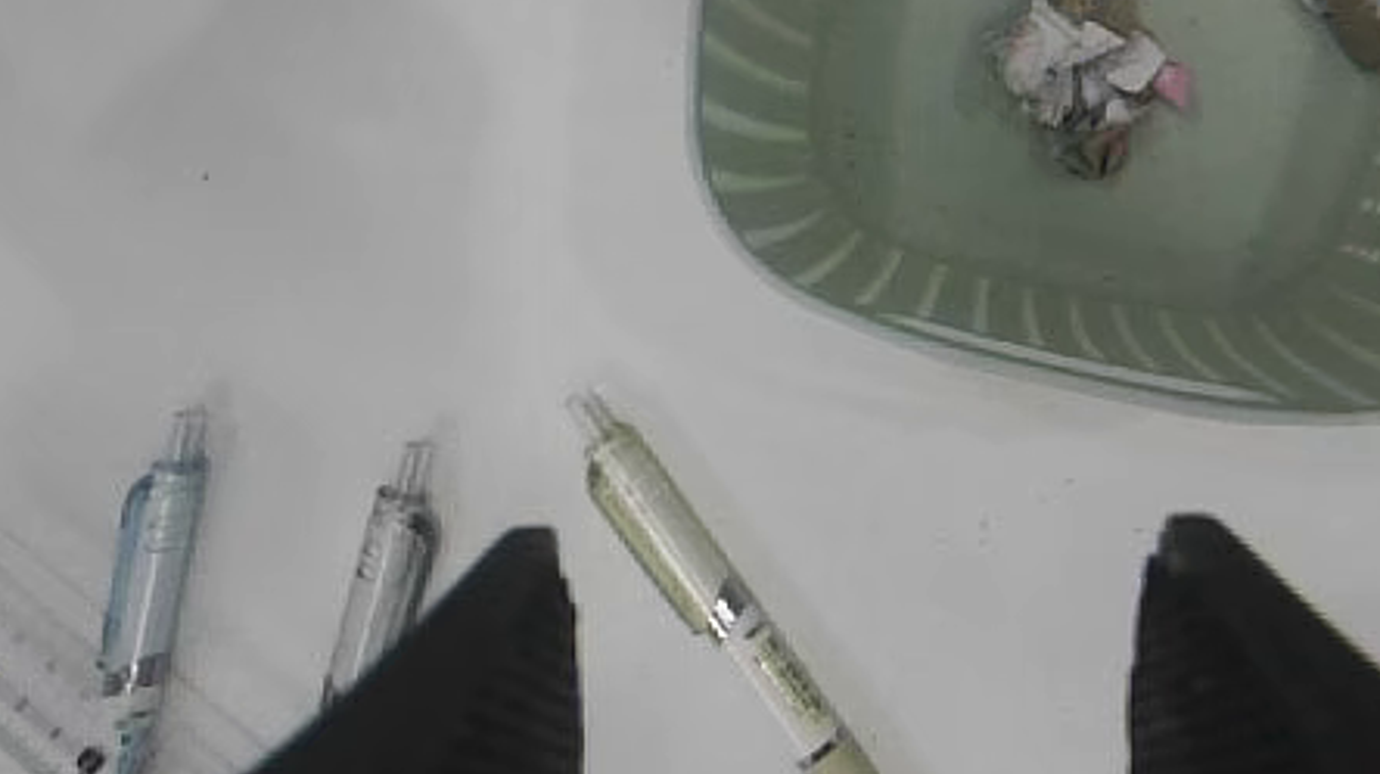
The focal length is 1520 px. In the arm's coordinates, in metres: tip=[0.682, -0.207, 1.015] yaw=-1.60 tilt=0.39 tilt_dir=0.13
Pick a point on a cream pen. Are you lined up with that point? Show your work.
Cream pen: at (766, 682)
Going straight down, the gripper lands at: (893, 319)
Error right in the picture ≈ -0.029 m
Error up in the picture ≈ -0.078 m
Picture right, in the arm's axes = (cos(yaw), sin(yaw)) = (cos(-1.60), sin(-1.60)) = (-0.029, -1.000)
Picture up, in the arm's axes = (-sin(yaw), cos(yaw)) = (1.000, -0.029)
Move = error right × picture right + error up × picture up = -0.029 × (-0.029, -1.000) + (-0.078) × (1.000, -0.029) = (-0.077, 0.031) m
New position = tip + move = (0.682, -0.207) + (-0.077, 0.031) = (0.605, -0.176) m
Length of the move = √((-0.077)² + 0.031²) = 0.083 m
Lined up (within 0.02 m)? 0.083 ≥ 0.02, so no
